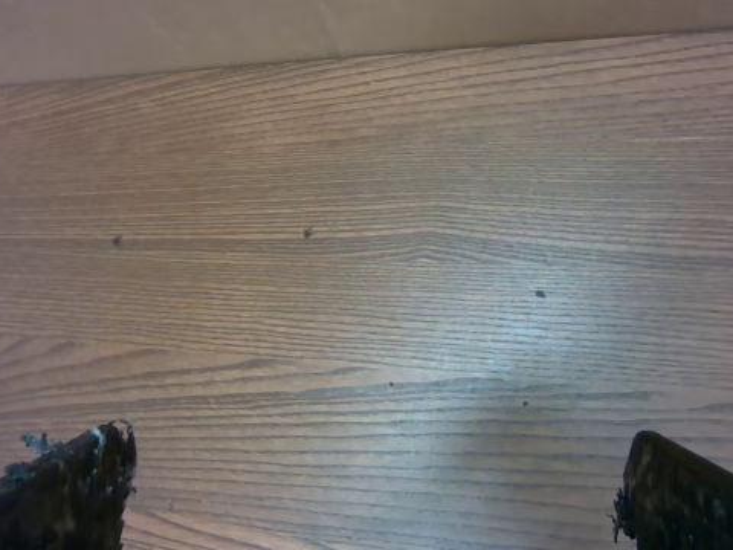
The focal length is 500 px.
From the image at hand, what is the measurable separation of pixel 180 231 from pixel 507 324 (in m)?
0.280

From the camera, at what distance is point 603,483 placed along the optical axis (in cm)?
29.5

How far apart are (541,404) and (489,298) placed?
0.076 meters

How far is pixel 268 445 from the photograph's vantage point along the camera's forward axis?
36.6cm

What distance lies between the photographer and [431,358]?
34.2 cm

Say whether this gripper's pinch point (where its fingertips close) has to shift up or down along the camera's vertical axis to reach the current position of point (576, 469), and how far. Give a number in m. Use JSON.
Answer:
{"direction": "down", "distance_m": 0.086}

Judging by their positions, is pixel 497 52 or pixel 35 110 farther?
pixel 35 110

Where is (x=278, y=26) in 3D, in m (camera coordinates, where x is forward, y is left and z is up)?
(0.390, 0.069, 0.195)

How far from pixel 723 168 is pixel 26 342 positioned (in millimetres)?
570

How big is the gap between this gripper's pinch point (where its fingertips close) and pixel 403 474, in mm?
259

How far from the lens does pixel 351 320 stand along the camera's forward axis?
1.199 feet

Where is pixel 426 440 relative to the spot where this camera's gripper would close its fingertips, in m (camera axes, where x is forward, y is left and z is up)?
(0.237, -0.037, -0.077)

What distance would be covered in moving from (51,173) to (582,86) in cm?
48.2

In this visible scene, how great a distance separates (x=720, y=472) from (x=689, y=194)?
298 millimetres

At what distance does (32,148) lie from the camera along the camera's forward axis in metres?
0.503

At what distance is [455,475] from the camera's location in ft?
1.058

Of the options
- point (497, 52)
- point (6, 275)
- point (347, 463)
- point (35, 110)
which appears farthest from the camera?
point (35, 110)

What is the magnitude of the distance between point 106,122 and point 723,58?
1.684ft

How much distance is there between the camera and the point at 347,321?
0.366 meters

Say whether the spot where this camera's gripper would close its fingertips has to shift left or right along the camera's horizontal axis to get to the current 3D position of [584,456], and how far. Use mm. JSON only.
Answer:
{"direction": "right", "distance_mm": 131}

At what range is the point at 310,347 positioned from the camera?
0.371m

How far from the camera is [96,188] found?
1.530 feet

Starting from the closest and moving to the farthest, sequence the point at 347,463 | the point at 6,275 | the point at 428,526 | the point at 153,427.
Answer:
the point at 428,526, the point at 347,463, the point at 153,427, the point at 6,275

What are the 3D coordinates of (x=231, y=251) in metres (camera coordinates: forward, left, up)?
(0.408, 0.109, 0.019)

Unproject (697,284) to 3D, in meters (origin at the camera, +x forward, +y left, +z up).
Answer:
(0.300, -0.207, -0.006)

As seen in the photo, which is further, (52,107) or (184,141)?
(52,107)

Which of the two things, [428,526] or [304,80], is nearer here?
[428,526]
